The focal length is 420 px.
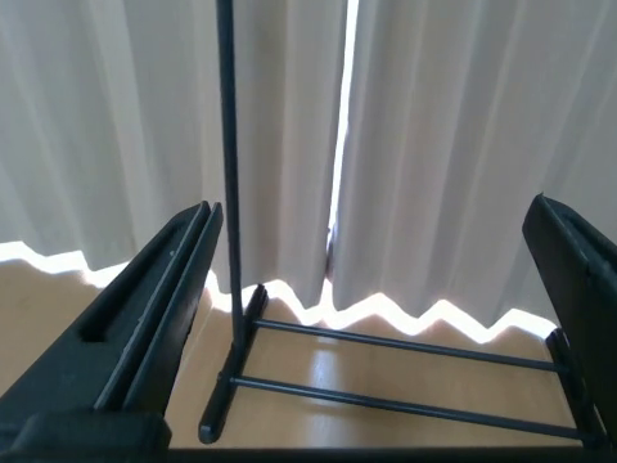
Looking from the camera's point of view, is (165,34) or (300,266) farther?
(300,266)

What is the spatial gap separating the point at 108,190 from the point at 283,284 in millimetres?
478

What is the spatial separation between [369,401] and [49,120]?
888mm

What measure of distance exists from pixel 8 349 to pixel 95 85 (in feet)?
2.014

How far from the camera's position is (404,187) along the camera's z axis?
2.925 feet

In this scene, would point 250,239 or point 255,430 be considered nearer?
point 255,430

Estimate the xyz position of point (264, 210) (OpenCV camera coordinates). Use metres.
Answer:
(-0.102, -0.051, 0.997)

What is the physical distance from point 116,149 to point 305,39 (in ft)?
1.679

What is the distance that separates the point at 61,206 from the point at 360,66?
809mm

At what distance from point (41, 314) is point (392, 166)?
2.977 ft

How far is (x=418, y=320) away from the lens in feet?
3.445

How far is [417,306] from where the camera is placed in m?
1.028

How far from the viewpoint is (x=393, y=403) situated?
0.863 meters

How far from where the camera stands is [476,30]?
26.00 inches

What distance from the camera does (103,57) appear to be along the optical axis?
0.853m

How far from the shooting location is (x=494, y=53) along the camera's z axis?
712 mm

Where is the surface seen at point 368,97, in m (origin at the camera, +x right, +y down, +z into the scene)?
(0.109, -0.246, 0.767)

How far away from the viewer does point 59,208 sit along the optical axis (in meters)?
1.094

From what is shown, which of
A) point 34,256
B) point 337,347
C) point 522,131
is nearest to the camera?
point 522,131

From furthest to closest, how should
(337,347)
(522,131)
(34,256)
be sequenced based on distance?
(34,256)
(337,347)
(522,131)

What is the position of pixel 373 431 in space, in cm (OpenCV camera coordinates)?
(12.6, 39.0, 82.2)

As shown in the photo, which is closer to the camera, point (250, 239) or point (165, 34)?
point (165, 34)

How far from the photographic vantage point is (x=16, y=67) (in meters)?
0.881
